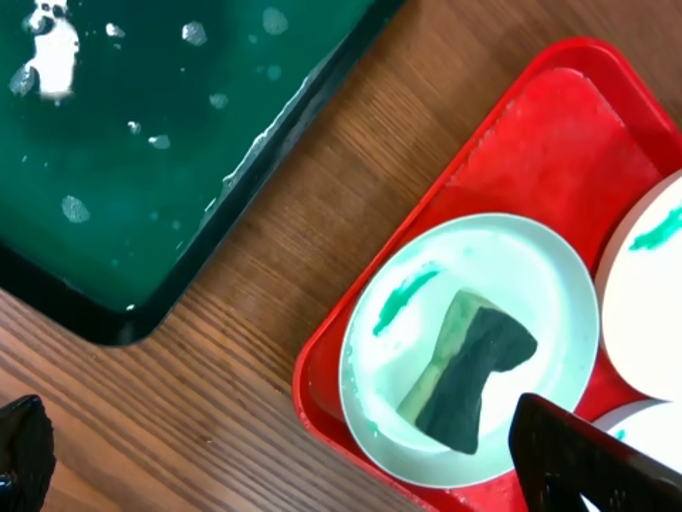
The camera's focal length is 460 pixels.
Is a left pan the correct fix for the red tray at pixel x=576, y=142 being off-centre?
a. no b. yes
Answer: a
If someone blew on the dark green tray at pixel x=103, y=268 from the side facing the middle of the photo, which way would it drift in the image, right or left?
a. right b. left
Answer: b
